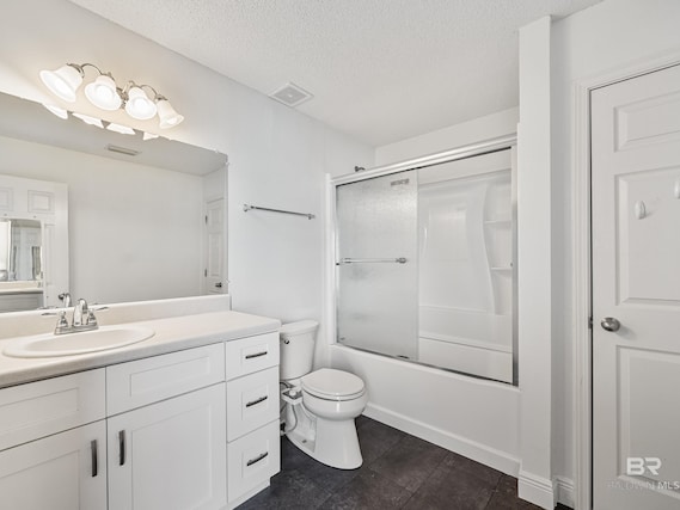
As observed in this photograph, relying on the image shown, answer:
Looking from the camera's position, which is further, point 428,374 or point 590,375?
point 428,374

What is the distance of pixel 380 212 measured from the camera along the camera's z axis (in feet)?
8.09

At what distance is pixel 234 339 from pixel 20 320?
875 mm

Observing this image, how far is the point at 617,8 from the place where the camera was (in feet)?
4.70

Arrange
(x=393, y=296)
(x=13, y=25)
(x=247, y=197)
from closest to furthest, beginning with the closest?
(x=13, y=25)
(x=247, y=197)
(x=393, y=296)

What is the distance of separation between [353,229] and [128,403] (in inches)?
75.7

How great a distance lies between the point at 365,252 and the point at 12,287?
2.08 meters

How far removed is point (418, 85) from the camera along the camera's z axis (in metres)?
2.09

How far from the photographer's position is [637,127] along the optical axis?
1393mm

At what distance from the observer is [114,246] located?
1.45 metres

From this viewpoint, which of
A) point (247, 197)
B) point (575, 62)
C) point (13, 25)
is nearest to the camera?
point (13, 25)

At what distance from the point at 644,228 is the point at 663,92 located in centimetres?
57

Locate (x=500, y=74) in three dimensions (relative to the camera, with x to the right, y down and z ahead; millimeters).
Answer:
(1011, -1148, 1993)

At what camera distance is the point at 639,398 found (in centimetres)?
139

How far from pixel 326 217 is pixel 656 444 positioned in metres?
2.22

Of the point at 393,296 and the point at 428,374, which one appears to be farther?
the point at 393,296

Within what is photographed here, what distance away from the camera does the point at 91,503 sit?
0.97 m

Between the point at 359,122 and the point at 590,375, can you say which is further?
the point at 359,122

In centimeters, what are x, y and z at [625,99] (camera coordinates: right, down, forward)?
(126, -69, 142)

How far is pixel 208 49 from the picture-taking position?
1.66m

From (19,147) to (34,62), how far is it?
38cm

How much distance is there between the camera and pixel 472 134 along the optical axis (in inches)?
105

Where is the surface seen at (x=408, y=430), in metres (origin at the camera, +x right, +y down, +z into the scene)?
(0.46, 1.20, 2.10)
